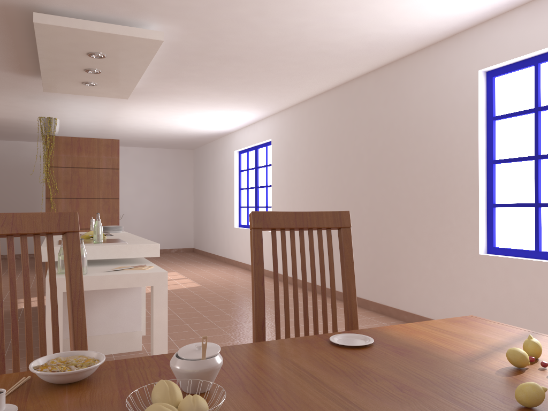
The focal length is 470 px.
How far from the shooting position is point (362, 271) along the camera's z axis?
5.12m

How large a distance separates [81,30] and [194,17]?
82cm

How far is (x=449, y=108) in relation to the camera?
156 inches

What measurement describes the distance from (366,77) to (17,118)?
5590 millimetres

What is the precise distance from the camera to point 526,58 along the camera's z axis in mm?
3391

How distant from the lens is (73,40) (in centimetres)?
364

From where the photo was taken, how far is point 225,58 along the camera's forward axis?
4.51 m

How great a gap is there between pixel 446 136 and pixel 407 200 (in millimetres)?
730

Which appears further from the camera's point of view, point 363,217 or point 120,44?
point 363,217

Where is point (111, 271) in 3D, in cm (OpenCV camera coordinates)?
(-110, 44, 322)

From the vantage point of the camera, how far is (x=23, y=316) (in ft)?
15.4

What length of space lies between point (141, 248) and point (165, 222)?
793 centimetres

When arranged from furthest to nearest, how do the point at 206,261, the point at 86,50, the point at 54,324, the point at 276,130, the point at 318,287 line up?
the point at 206,261 → the point at 276,130 → the point at 318,287 → the point at 86,50 → the point at 54,324

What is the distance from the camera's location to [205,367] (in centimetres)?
83

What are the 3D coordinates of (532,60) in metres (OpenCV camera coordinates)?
(1.84, -1.03, 3.37)

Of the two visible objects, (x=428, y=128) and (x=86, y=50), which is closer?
(x=86, y=50)

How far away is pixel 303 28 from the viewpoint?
3.76 metres

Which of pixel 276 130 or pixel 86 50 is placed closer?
pixel 86 50

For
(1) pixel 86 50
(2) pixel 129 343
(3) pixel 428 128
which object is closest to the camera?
(2) pixel 129 343

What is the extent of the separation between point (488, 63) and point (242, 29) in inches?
75.7

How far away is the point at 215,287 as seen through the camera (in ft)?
21.1

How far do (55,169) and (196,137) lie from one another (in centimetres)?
379

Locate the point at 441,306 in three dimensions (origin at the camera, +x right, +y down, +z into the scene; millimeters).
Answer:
(1430, 862, 4057)
